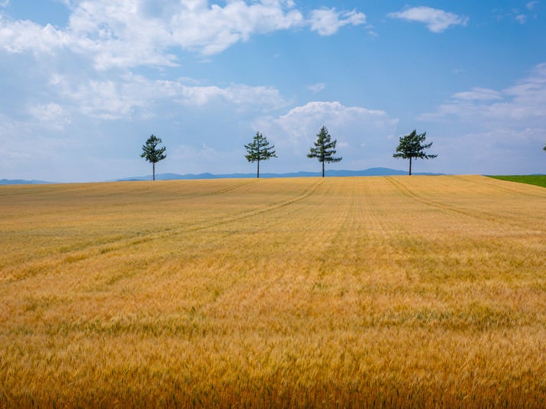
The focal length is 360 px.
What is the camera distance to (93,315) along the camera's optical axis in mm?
6427

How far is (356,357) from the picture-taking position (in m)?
4.77

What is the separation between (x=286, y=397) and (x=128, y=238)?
46.6 ft

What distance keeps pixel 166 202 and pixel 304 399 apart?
4272cm

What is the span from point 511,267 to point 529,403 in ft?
26.1

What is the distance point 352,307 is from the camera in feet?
22.8

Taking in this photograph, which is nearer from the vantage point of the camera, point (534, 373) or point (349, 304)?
point (534, 373)

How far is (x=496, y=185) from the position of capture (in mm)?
70479

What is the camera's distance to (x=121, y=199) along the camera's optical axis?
4968 centimetres

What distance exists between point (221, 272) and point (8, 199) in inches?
2258

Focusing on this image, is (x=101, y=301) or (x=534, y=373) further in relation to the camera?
(x=101, y=301)

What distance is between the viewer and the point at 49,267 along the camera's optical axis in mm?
10553

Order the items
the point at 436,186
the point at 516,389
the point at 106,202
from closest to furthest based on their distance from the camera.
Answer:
the point at 516,389 → the point at 106,202 → the point at 436,186

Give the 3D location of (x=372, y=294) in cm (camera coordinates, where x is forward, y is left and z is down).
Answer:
(792, -215, 194)

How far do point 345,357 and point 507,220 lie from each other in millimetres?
24308

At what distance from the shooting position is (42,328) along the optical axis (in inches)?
229

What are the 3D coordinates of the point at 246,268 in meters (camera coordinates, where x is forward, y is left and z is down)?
(10.44, 0.78, 1.83)

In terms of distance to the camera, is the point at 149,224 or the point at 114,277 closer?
the point at 114,277

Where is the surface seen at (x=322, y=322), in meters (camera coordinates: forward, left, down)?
(6.16, -0.83, 2.00)

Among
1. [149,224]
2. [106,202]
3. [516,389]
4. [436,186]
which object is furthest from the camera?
[436,186]

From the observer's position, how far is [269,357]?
15.7 ft

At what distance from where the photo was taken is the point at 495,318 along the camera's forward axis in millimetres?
6402

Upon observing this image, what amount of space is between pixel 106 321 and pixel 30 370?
1.83 m
